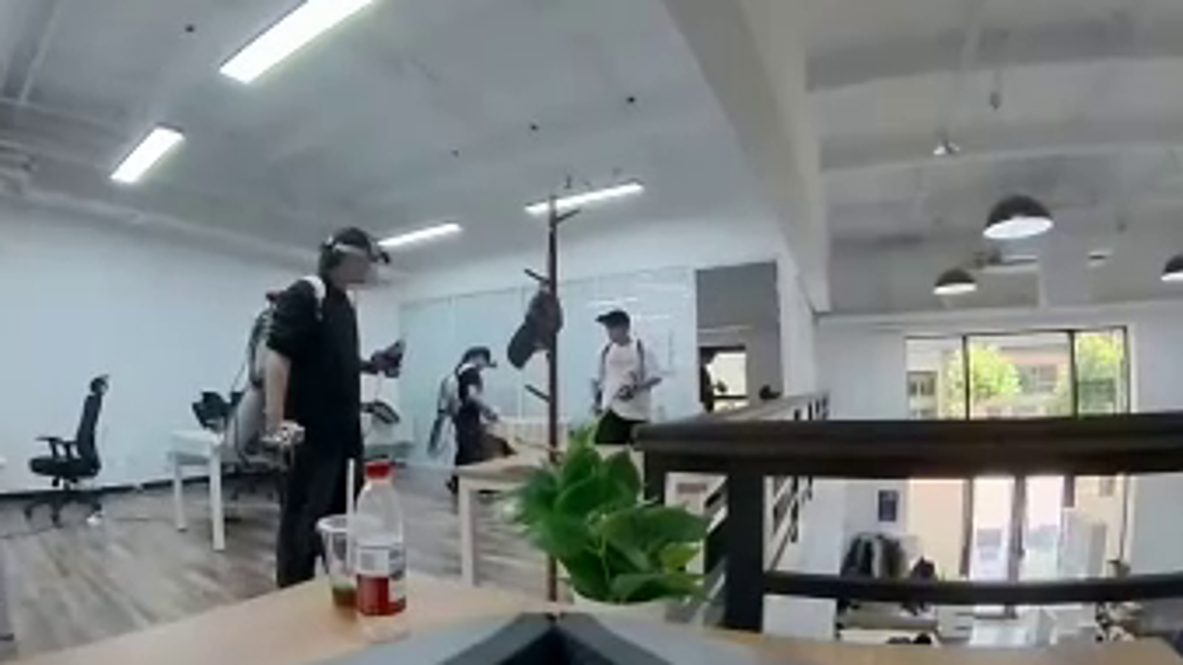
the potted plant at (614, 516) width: 11.7 cm
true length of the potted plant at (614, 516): 20.4 cm
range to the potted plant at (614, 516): 50.8 cm
